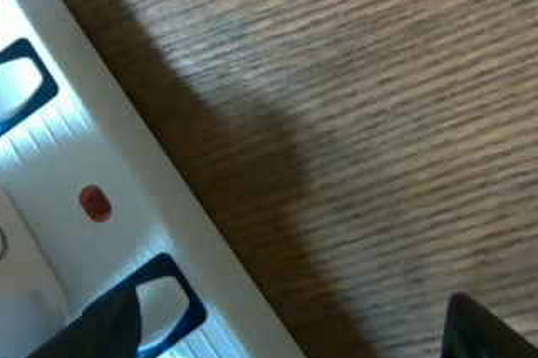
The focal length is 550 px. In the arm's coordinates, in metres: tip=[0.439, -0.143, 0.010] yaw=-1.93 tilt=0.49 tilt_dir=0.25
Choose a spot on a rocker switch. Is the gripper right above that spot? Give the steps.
Rocker switch: pixel (168, 303)
Going straight down, the gripper lands at: (319, 283)
Offset right in the picture ≈ -0.025 m
Offset up in the picture ≈ -0.001 m
Picture right, in the arm's axes = (cos(yaw), sin(yaw)) = (cos(-1.93), sin(-1.93)) = (-0.352, -0.936)
Picture up, in the arm's axes = (-sin(yaw), cos(yaw)) = (0.936, -0.352)
Move = offset right × picture right + offset up × picture up = -0.025 × (-0.352, -0.936) + (-0.001) × (0.936, -0.352) = (0.008, 0.024) m
Goal = tip + move = (0.439, -0.143) + (0.008, 0.024) = (0.447, -0.119) m
Length of the move = √(0.008² + 0.024²) = 0.025 m
Lined up (within 0.02 m)? 0.025 ≥ 0.02, so no
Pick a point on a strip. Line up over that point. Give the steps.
Strip: pixel (12, 5)
Going straight down, the gripper lands at: (319, 283)
Offset right in the picture ≈ -0.062 m
Offset up in the picture ≈ 0.059 m
Picture right, in the arm's axes = (cos(yaw), sin(yaw)) = (cos(-1.93), sin(-1.93)) = (-0.352, -0.936)
Picture up, in the arm's axes = (-sin(yaw), cos(yaw)) = (0.936, -0.352)
Move = offset right × picture right + offset up × picture up = -0.062 × (-0.352, -0.936) + 0.059 × (0.936, -0.352) = (0.077, 0.037) m
Goal = tip + move = (0.439, -0.143) + (0.077, 0.037) = (0.516, -0.106) m
Length of the move = √(0.077² + 0.037²) = 0.085 m
Lined up to begin with (within 0.02 m)? 0.085 ≥ 0.02, so no
